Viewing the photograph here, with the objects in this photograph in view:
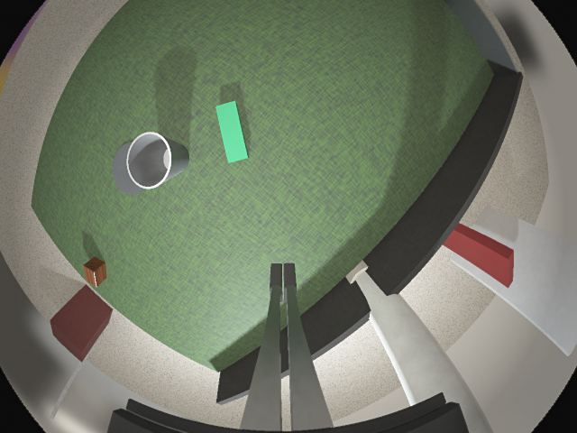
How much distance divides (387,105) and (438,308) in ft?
8.314

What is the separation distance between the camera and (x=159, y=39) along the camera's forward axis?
0.773 ft

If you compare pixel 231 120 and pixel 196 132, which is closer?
pixel 231 120

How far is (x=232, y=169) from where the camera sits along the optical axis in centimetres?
33.8

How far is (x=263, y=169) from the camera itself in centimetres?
34.4

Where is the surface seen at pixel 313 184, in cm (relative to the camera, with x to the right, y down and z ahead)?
(4.5, -5.8, 36.0)

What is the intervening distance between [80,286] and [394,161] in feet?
8.970

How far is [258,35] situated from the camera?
26.6cm

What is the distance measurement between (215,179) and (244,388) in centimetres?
52.0

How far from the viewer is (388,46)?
0.286m

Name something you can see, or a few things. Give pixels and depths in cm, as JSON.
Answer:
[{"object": "block", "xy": [232, 132], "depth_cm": 29.5}, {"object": "cup", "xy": [155, 160], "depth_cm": 28.9}, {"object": "coaster", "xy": [123, 173], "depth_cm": 30.7}]

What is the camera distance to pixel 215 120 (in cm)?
30.9

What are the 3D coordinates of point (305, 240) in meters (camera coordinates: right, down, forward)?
(0.032, 0.046, 0.391)

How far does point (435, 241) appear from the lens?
0.983 feet

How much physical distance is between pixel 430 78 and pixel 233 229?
0.560 metres

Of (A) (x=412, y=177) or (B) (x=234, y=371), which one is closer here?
(A) (x=412, y=177)

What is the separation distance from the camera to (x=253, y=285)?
1.344 feet
